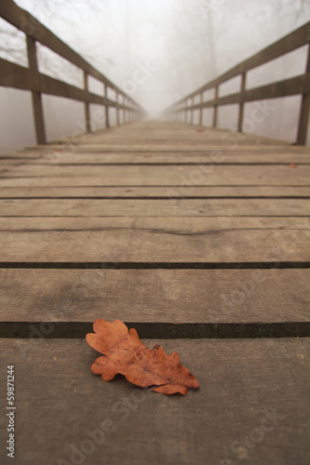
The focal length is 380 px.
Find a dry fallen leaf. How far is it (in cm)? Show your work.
Position in the image: (137, 360)
Edge pixels: (87, 335), (197, 388)
Apparent size = √((197 − 87)² + (388 − 335)²) = 122 px
Real size ≈ 9.0 cm
Distance = focal length × real size ÷ apparent size = 380 × 9.0 ÷ 122 = 28.0 cm
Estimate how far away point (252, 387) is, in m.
0.268
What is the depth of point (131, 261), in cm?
37.3
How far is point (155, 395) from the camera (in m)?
0.266
